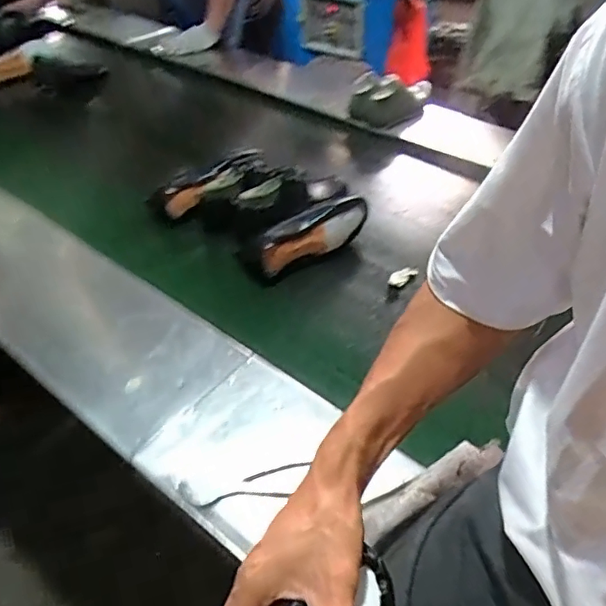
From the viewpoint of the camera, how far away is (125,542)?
1308 mm

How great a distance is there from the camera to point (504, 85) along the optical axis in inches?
65.58

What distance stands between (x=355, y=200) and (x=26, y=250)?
2.121 feet

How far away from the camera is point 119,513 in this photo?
1.318 meters

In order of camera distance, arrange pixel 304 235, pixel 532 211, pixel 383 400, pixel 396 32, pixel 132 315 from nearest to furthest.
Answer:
pixel 532 211 → pixel 383 400 → pixel 132 315 → pixel 304 235 → pixel 396 32

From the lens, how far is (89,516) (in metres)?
1.290

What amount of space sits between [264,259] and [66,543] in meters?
0.868

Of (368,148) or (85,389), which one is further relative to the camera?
(368,148)

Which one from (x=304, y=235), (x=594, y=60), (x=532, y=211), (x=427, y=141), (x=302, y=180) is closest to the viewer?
(x=594, y=60)

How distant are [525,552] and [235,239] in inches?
32.38

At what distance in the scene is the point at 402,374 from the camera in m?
0.414

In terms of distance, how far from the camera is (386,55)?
102.09 inches

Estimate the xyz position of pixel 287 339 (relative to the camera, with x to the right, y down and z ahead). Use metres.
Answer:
(-0.025, 0.060, 0.867)

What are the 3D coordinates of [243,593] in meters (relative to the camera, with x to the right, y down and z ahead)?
(-0.038, 0.189, 0.349)

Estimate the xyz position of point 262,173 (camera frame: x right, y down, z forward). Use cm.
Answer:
(-8.4, -26.7, 108.7)

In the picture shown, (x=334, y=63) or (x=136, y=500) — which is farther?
(x=334, y=63)

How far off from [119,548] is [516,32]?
1.840m

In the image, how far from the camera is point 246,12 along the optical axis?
2061 millimetres

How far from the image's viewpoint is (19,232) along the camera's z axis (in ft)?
3.364

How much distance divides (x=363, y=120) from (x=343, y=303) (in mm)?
646

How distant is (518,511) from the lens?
0.359 metres

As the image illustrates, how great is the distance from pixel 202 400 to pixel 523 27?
1.561 m
